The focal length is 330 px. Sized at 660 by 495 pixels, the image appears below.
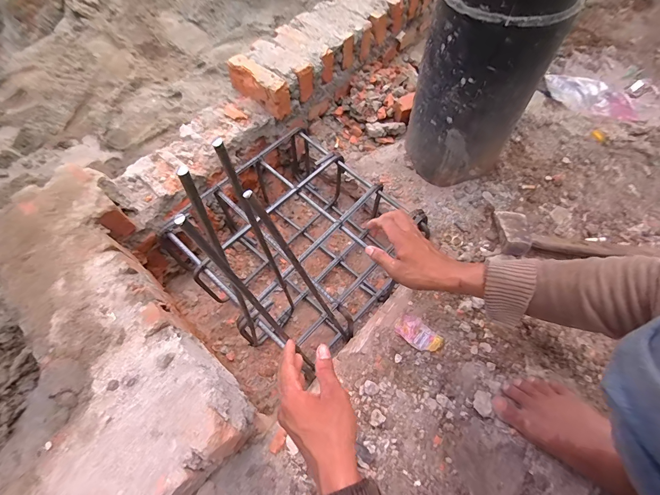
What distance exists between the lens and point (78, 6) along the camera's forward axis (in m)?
1.038

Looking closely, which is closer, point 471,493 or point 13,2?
point 471,493

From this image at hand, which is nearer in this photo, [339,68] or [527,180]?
[527,180]

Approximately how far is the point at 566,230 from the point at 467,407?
1.336ft

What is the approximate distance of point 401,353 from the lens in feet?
1.972

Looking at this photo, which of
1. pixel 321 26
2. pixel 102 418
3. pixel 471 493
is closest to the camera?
pixel 102 418

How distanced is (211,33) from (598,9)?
122.9cm

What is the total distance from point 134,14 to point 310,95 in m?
0.830

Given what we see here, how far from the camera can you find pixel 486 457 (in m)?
0.505

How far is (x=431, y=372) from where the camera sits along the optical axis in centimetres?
58.4

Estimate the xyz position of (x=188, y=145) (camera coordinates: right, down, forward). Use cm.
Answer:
(-30.3, -21.8, 70.8)

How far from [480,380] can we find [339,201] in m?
0.529

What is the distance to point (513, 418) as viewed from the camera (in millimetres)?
510

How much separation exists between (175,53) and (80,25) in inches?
11.59

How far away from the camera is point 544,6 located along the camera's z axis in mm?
428

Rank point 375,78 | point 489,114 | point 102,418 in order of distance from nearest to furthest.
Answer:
point 102,418, point 489,114, point 375,78

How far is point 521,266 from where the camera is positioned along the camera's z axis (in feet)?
1.410

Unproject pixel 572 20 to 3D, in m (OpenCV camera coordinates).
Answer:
(0.331, -0.310, 0.452)

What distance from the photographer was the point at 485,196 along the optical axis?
27.60 inches

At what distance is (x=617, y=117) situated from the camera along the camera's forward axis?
2.644 feet

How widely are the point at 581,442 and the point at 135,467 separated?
1.903 feet

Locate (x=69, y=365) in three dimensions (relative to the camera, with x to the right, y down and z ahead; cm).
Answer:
(-33.3, 15.1, 42.3)

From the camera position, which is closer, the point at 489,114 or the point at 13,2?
the point at 489,114
